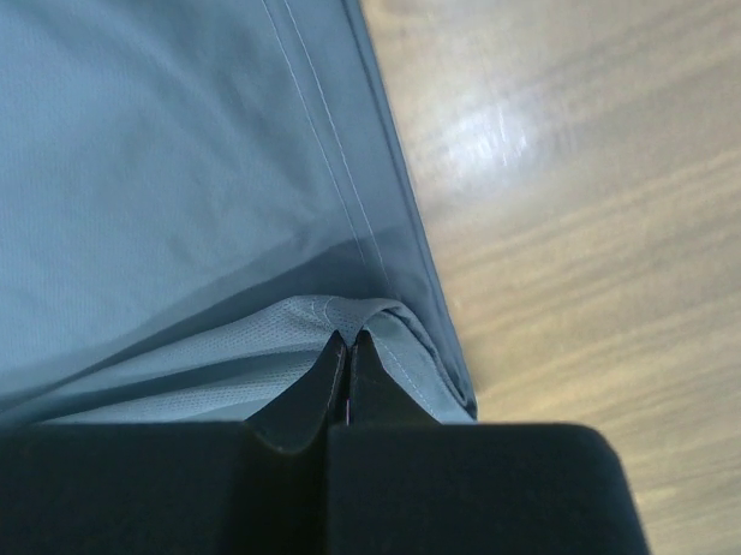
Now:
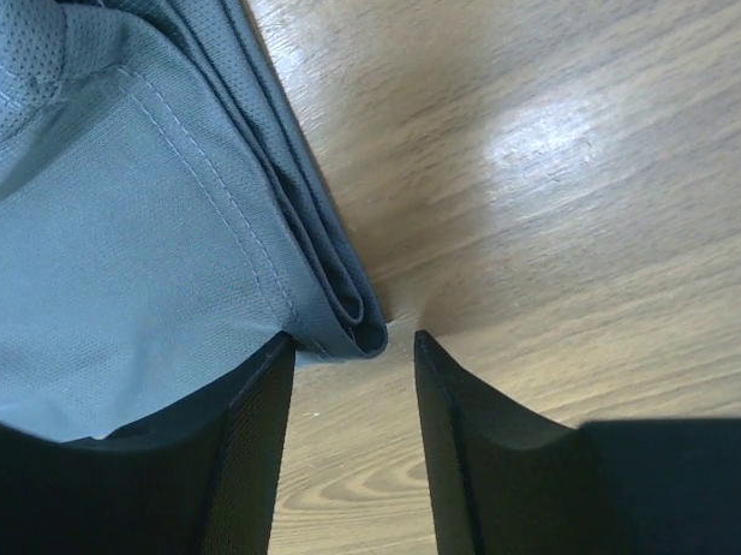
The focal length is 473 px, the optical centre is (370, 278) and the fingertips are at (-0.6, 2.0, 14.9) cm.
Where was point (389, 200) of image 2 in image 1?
[487, 284]
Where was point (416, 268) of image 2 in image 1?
[496, 330]
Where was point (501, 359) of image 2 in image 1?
[547, 386]
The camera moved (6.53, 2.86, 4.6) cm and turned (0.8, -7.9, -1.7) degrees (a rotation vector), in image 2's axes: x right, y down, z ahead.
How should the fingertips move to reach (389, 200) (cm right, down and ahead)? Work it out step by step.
Same point in image 1: (487, 284)
Lens distortion: small
Corrected for the turn = (487, 284) rotated by (-0.8, 7.9, 1.7) degrees = (559, 296)
Parallax in x = 559 - 389 = 170 px
Pixels from centre = 559 - 370 = 189 px
Depth = (focal length * move right - pixels from centre * move ahead) / parallax = (473 * 6.53 - 189 * 4.6) / 170 = (3088.69 - 869.4) / 170 = 2219.29 / 170 = 13.1 cm
Right of the camera = (x - centre x) * depth / focal length = (389 - 370) * 13.1 / 473 = 0.5 cm
Down from the camera = (y - centre y) * depth / focal length = (200 - 278) * 13.1 / 473 = -2.2 cm
Offset = (right, down, depth) - fingertips = (0.5, -2.2, 13.1) - (-0.6, 2.0, 14.9) = (1.1, -4.2, -1.8) cm
Would the fingertips close on that exact spot? no
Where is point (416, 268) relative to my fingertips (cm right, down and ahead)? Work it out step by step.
Same point in image 1: (496, 330)
Lens distortion: small
Corrected for the turn = (496, 330) rotated by (-0.8, 7.9, 1.7) degrees = (567, 344)
Parallax in x = 567 - 416 = 151 px
Pixels from centre = 567 - 370 = 197 px
Depth = (focal length * move right - pixels from centre * move ahead) / parallax = (473 * 6.53 - 197 * 4.6) / 151 = (3088.69 - 906.2) / 151 = 2182.49 / 151 = 14.5 cm
Right of the camera = (x - centre x) * depth / focal length = (416 - 370) * 14.5 / 473 = 1.4 cm
Down from the camera = (y - centre y) * depth / focal length = (268 - 278) * 14.5 / 473 = -0.3 cm
Offset = (right, down, depth) - fingertips = (1.4, -0.3, 14.5) - (-0.6, 2.0, 14.9) = (2.0, -2.3, -0.4) cm
Would the fingertips close on that exact spot? no
